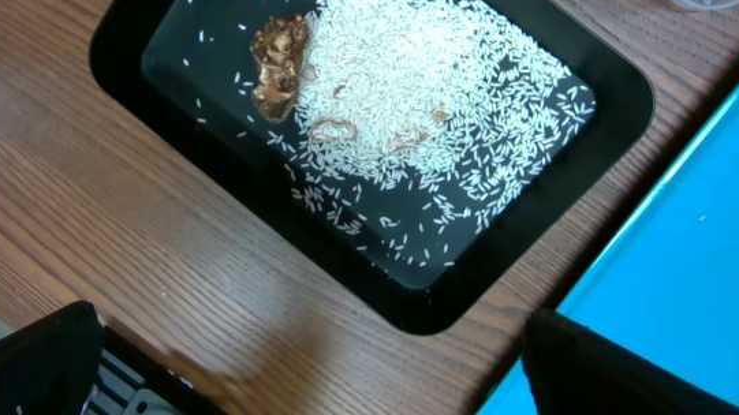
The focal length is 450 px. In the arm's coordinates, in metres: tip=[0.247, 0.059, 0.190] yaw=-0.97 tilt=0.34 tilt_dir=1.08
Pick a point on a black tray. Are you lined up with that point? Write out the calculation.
Black tray: pixel (420, 296)
Where the gripper would land: (362, 179)
Offset right in the image ≈ 0.040 m
Offset up in the image ≈ -0.076 m
Image right, in the arm's axes = (cos(yaw), sin(yaw)) = (cos(-0.97), sin(-0.97)) = (0.565, -0.825)
Image up, in the arm's axes = (-sin(yaw), cos(yaw)) = (0.825, 0.565)
Move = offset right × image right + offset up × image up = 0.040 × (0.565, -0.825) + (-0.076) × (0.825, 0.565) = (-0.040, -0.076) m
New position = tip + move = (0.247, 0.059) + (-0.040, -0.076) = (0.207, -0.017) m
Distance to move = √((-0.040)² + (-0.076)²) = 0.086 m
Lined up (within 0.02 m)? 0.086 ≥ 0.02, so no
